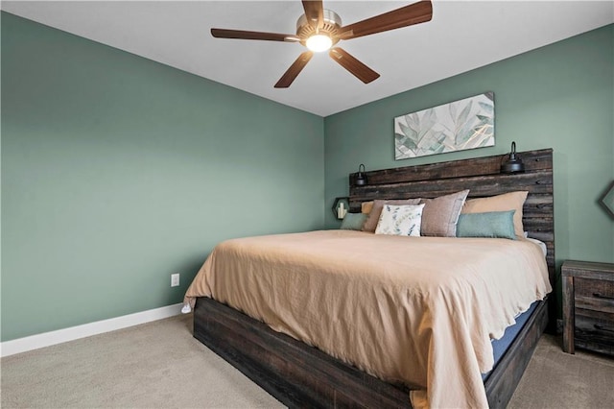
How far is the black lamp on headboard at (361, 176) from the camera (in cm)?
397.7
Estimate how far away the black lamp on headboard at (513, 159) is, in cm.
268.9
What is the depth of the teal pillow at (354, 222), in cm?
353.7
